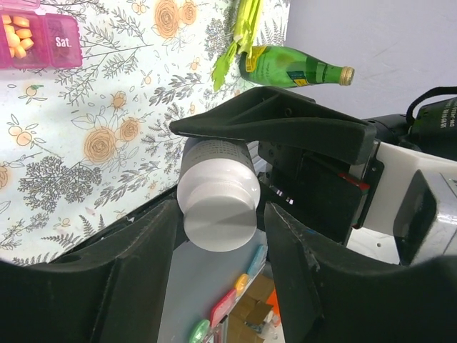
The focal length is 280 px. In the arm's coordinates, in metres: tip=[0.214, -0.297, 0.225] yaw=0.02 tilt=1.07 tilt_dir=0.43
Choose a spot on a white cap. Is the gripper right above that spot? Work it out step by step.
White cap: at (219, 211)
Where the gripper would land: (220, 207)
Gap right in the picture ≈ -0.005 m
Gap up in the picture ≈ 0.001 m
Picture right, in the arm's axes = (cos(yaw), sin(yaw)) = (cos(0.02), sin(0.02)) = (1.000, 0.020)
Picture up, in the arm's axes = (-sin(yaw), cos(yaw)) = (-0.020, 1.000)
Move = gap right × picture right + gap up × picture up = -0.005 × (1.000, 0.020) + 0.001 × (-0.020, 1.000) = (-0.005, 0.001) m
New position = tip + move = (0.214, -0.297) + (-0.005, 0.001) = (0.209, -0.296) m
Length of the move = √((-0.005)² + 0.001²) = 0.005 m
Lined up (within 0.02 m)? 0.005 < 0.02, so yes
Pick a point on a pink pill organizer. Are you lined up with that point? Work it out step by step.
Pink pill organizer: at (56, 49)
Where the gripper would land: (220, 207)
Gap right in the picture ≈ 0.036 m, after correcting for the viewing angle (in raw pixels, the point is left of the landing spot)
Gap up in the picture ≈ 0.065 m
Picture right, in the arm's axes = (cos(yaw), sin(yaw)) = (cos(0.02), sin(0.02)) = (1.000, 0.020)
Picture up, in the arm's axes = (-sin(yaw), cos(yaw)) = (-0.020, 1.000)
Move = gap right × picture right + gap up × picture up = 0.036 × (1.000, 0.020) + 0.065 × (-0.020, 1.000) = (0.035, 0.066) m
New position = tip + move = (0.214, -0.297) + (0.035, 0.066) = (0.249, -0.231) m
Length of the move = √(0.035² + 0.066²) = 0.075 m
Lined up (within 0.02 m)? 0.075 ≥ 0.02, so no
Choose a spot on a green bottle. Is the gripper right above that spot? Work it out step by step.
Green bottle: at (281, 67)
Where the gripper would land: (220, 207)
Gap right in the picture ≈ 0.364 m
Gap up in the picture ≈ 0.012 m
Picture right, in the arm's axes = (cos(yaw), sin(yaw)) = (cos(0.02), sin(0.02)) = (1.000, 0.020)
Picture up, in the arm's axes = (-sin(yaw), cos(yaw)) = (-0.020, 1.000)
Move = gap right × picture right + gap up × picture up = 0.364 × (1.000, 0.020) + 0.012 × (-0.020, 1.000) = (0.364, 0.019) m
New position = tip + move = (0.214, -0.297) + (0.364, 0.019) = (0.578, -0.278) m
Length of the move = √(0.364² + 0.019²) = 0.364 m
Lined up (within 0.02 m)? 0.364 ≥ 0.02, so no
